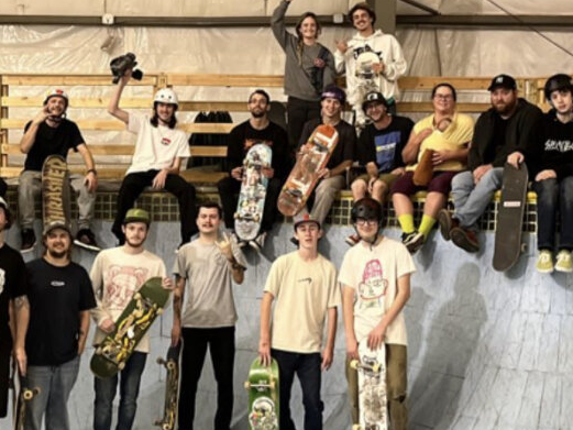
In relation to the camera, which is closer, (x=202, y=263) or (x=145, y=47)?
(x=202, y=263)

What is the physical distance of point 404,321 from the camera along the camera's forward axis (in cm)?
705

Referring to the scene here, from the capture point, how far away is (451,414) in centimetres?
679

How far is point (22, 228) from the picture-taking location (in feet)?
26.1

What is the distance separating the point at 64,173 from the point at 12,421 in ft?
7.09

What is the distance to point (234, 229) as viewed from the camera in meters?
8.01

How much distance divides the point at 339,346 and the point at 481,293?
1.25m

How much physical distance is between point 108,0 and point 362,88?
186 inches

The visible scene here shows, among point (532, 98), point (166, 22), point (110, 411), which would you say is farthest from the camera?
point (166, 22)

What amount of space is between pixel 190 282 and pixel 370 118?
95.8 inches

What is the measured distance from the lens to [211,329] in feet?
22.0

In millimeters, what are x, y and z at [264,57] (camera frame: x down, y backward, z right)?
(-1994, -12421, -282)

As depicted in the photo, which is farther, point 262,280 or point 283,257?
point 262,280

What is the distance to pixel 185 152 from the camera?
822 centimetres

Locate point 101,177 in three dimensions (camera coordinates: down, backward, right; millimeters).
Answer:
(-397, -10306, -1964)

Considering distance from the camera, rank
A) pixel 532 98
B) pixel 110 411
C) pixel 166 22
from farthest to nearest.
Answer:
pixel 166 22 > pixel 532 98 > pixel 110 411

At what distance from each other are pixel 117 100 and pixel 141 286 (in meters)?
2.34

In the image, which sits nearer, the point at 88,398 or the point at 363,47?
the point at 88,398

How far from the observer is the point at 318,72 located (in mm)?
9353

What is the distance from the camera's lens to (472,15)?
1246cm

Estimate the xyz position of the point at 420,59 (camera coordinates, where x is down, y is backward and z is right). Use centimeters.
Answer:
(-196, -1248, 170)

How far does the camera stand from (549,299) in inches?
270

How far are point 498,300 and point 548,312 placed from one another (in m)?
0.38
